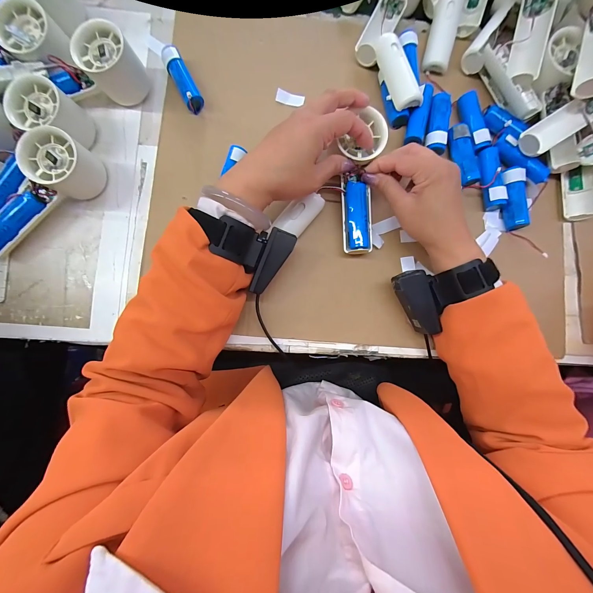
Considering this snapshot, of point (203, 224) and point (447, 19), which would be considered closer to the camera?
point (203, 224)

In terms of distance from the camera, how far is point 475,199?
1.125 ft

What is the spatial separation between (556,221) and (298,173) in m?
0.338

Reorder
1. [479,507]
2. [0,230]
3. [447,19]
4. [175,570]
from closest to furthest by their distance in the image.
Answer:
1. [175,570]
2. [479,507]
3. [0,230]
4. [447,19]

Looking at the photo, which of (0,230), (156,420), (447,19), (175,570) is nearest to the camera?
(175,570)

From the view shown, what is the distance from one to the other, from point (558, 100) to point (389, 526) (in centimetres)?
49.0

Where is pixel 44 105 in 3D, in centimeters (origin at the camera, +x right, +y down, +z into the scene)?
(-26.3, -20.0, 28.6)

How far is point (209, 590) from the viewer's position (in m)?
0.121

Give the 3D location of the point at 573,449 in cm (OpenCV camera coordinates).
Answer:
(23.9, 13.2, 23.7)

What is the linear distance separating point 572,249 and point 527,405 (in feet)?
0.737

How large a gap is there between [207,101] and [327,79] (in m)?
0.157

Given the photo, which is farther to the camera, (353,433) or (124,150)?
(124,150)

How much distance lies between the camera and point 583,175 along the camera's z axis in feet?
1.106

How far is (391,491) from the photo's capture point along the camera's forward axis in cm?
21.4

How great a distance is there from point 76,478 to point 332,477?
0.578 ft

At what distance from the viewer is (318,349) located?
12.60 inches

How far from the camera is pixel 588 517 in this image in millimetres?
196

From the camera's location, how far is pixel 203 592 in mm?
120

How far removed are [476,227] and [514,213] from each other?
0.134 ft

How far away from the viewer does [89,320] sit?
31.3 centimetres

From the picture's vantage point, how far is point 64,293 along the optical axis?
0.310 meters

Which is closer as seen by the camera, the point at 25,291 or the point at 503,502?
the point at 503,502

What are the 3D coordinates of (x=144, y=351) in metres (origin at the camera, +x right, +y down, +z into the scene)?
(-0.127, 0.046, 0.228)
